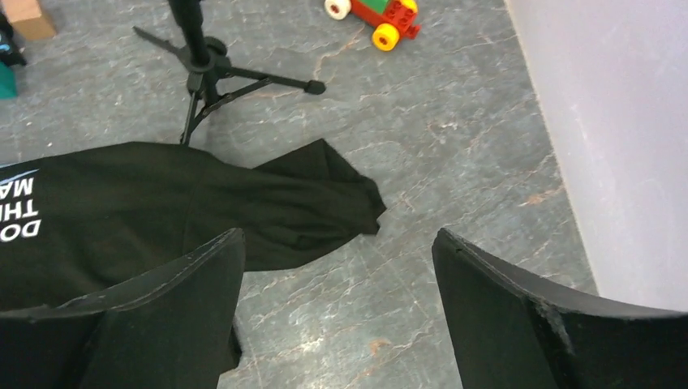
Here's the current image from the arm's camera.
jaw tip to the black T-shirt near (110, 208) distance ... 22 cm
